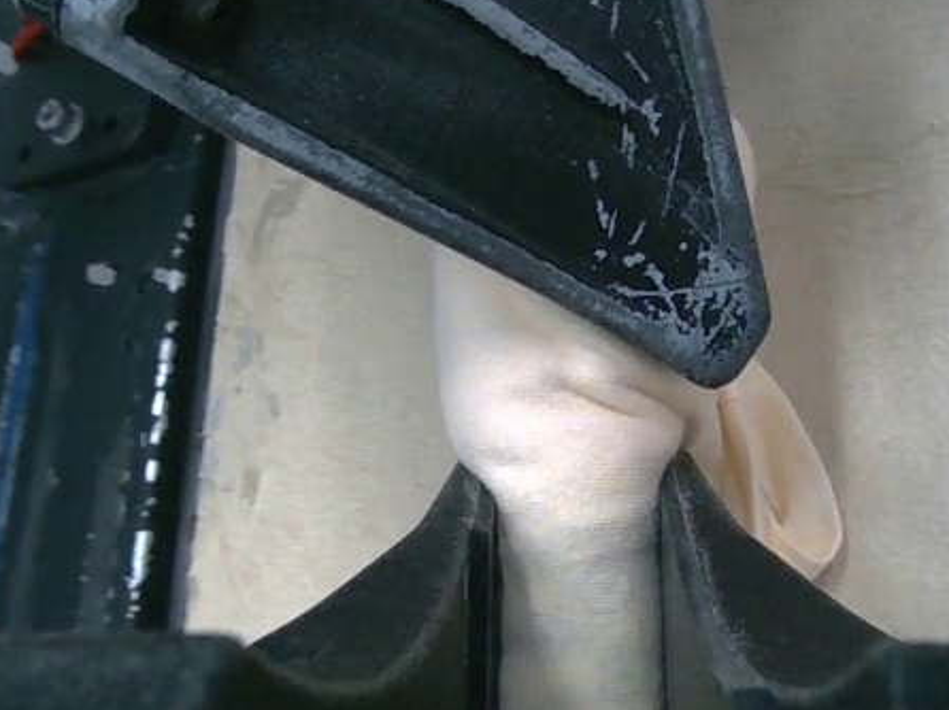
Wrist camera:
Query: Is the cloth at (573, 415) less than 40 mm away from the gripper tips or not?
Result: Yes
